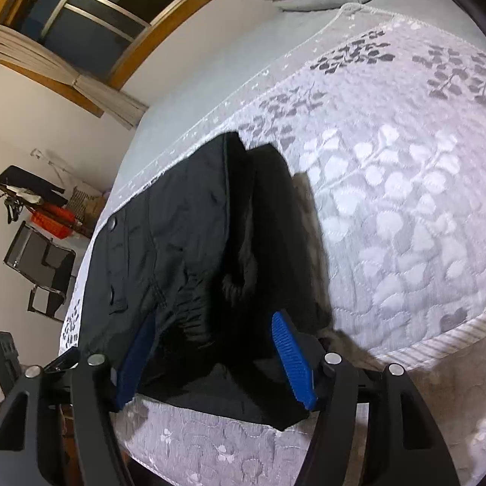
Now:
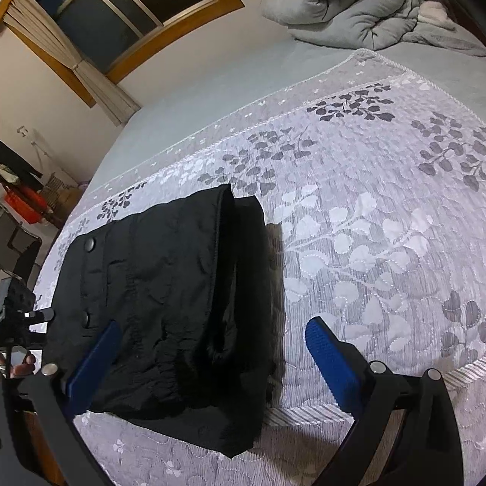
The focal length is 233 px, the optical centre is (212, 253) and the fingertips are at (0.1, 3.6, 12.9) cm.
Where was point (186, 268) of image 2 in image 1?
[199, 206]
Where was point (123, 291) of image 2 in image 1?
[142, 254]
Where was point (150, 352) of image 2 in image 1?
[172, 301]
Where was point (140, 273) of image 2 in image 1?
[156, 229]
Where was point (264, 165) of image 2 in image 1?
[280, 123]
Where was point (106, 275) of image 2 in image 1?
[127, 246]
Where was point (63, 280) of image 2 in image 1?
[90, 269]
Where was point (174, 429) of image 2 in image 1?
[221, 408]
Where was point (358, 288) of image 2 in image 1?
[400, 216]
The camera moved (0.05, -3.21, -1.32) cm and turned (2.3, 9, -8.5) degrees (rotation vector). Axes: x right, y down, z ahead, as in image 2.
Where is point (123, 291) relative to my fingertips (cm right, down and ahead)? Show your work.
In image 1: (142, 254)
Lens distortion: small
Without the rotation = (142, 254) rotated by (-2.3, -9, 8.5) degrees = (100, 250)
Disparity in y = 250 - 291 = -41 px
Pixels from centre = 250 - 253 = -3 px
Depth = (focal length * move down - pixels from centre * move ahead) / disparity = (233 * (-3.21) - (-3) * (-1.32)) / (-41) = (-747.93 - 3.96) / (-41) = -751.89 / (-41) = 18.3 cm
Right of the camera ≈ -7.5 cm
Down from the camera ≈ 3.1 cm
Offset = (right, down, depth) - fingertips = (-7.5, 3.1, 18.3) - (0.1, 3.6, 12.9) = (-7.6, -0.5, 5.4) cm
Between the fingers? no
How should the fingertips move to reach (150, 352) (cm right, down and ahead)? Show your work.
In image 1: (172, 301)
Lens distortion: too large to triangulate
Estimated depth ≈ 15.5 cm
Right of the camera ≈ -4.5 cm
Down from the camera ≈ 7.2 cm
Offset = (right, down, depth) - fingertips = (-4.5, 7.2, 15.5) - (0.1, 3.6, 12.9) = (-4.6, 3.6, 2.6) cm
Between the fingers? no
